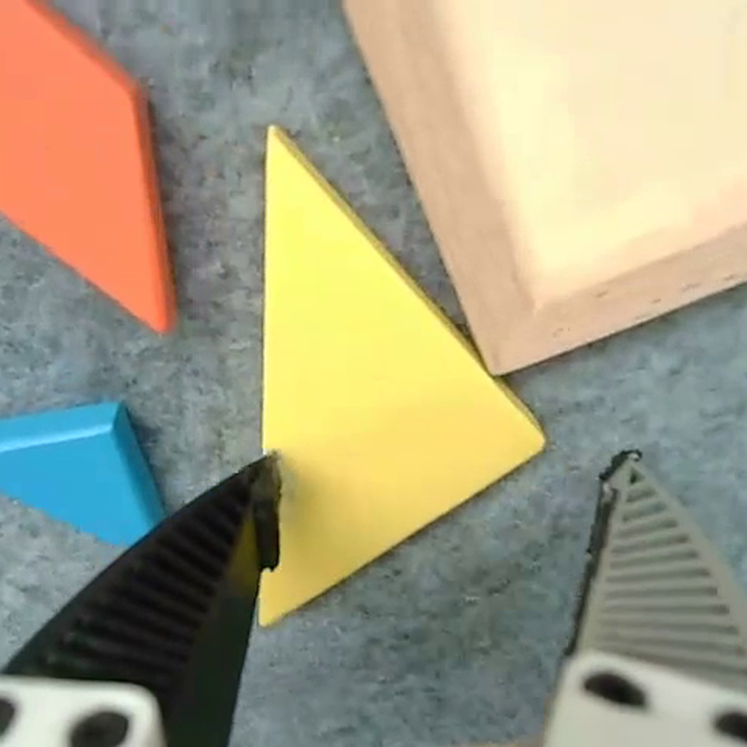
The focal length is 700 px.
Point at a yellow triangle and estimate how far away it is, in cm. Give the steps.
Pixel: (366, 405)
Edge pixels: (263, 376), (501, 379)
Apparent size = √((501 − 263)² + (379 − 376)²) = 238 px
Real size ≈ 4.0 cm
Depth = focal length × real size ÷ apparent size = 700 × 4.0 ÷ 238 = 11.8 cm
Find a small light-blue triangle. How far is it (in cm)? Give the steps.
Pixel: (55, 462)
Edge pixels: (31, 506), (76, 407)
Apparent size = √((76 − 31)² + (506 − 407)²) = 109 px
Real size ≈ 2.0 cm
Depth = focal length × real size ÷ apparent size = 700 × 2.0 ÷ 109 = 12.8 cm
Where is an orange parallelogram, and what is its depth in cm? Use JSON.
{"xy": [16, 133], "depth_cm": 9.1}
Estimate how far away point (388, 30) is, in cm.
8.7
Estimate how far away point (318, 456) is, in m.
0.12
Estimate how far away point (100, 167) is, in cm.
9.4
